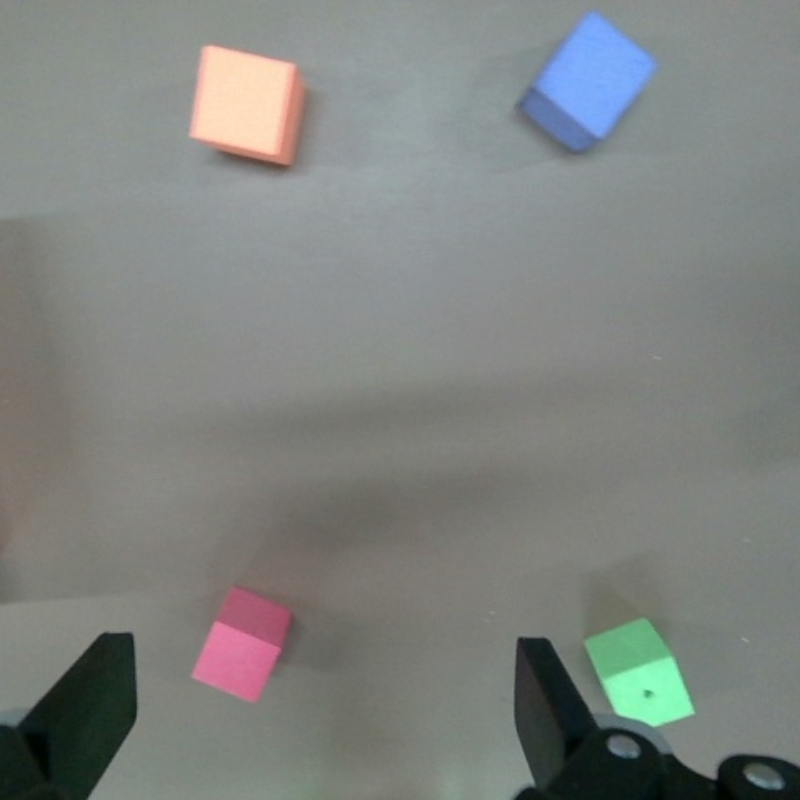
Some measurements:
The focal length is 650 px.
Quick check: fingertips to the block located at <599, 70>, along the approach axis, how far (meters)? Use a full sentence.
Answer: Only counting the approach direction, the block located at <599, 70> is forward of the fingertip plane by 0.285 m.
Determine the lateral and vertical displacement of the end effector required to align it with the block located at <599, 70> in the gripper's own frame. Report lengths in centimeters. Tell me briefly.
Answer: You'd move 16.3 cm to the right and 26.1 cm up.
